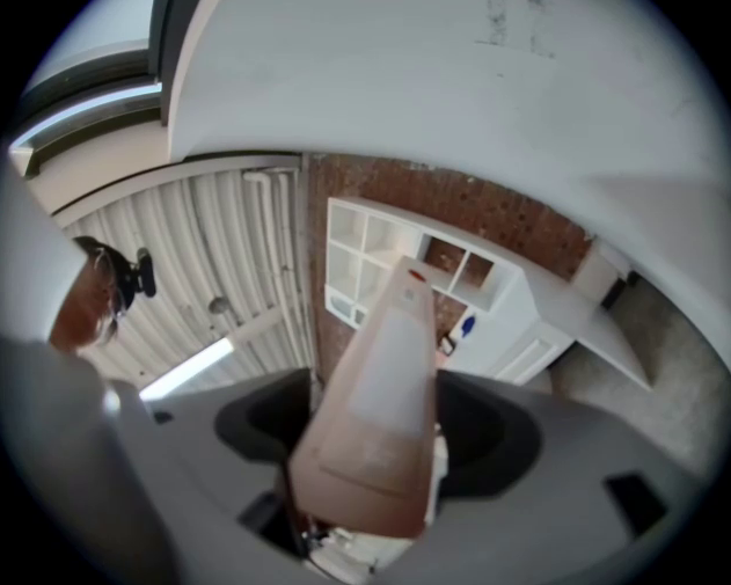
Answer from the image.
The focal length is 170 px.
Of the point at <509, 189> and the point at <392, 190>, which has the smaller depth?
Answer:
the point at <509, 189>
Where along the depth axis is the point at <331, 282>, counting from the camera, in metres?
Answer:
1.46 m
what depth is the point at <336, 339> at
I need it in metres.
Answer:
2.56 m
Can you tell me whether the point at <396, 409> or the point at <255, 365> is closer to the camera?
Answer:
the point at <396, 409>
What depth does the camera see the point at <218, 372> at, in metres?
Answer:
1.96 m
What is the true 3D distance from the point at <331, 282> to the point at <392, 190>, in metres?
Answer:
0.85 m
